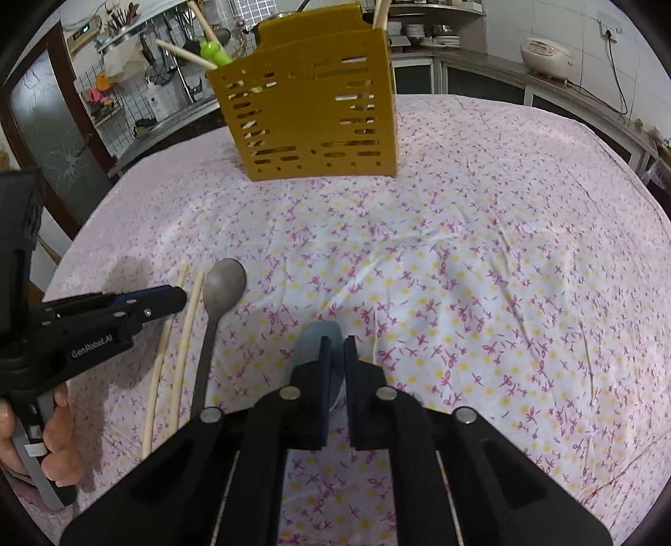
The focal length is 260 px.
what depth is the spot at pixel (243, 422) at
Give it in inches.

Approximately 2.7 inches.

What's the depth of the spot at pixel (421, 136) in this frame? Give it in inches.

Approximately 10.0 inches.

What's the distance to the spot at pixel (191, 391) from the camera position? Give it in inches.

Approximately 5.1 inches.

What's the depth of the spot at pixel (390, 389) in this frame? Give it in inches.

Approximately 3.1 inches.

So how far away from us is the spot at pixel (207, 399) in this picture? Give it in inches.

Approximately 4.9 inches.

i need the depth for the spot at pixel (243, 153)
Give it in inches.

Approximately 9.0 inches.

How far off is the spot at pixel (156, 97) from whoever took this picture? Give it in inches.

Approximately 33.1 inches.

